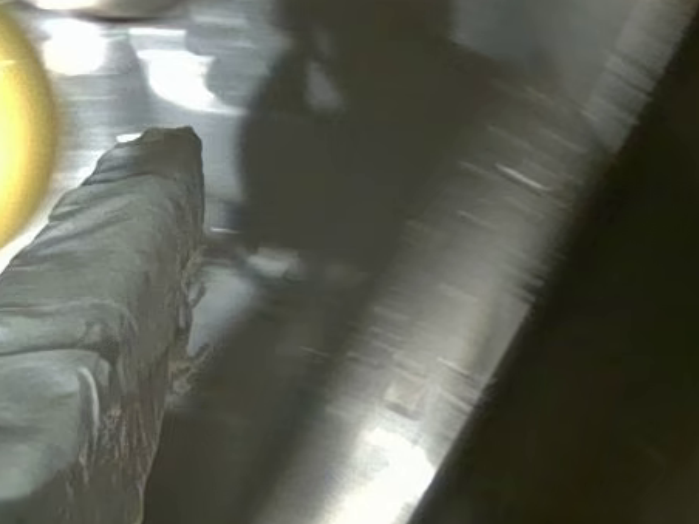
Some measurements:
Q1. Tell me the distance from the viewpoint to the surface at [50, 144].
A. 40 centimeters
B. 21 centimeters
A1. A

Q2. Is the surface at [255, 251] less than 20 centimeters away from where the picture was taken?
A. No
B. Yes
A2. A

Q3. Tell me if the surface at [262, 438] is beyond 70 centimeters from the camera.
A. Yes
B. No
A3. B

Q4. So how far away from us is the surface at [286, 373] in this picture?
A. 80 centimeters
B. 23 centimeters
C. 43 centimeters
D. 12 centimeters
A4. C

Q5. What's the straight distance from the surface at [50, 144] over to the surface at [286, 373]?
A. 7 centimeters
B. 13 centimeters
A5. B

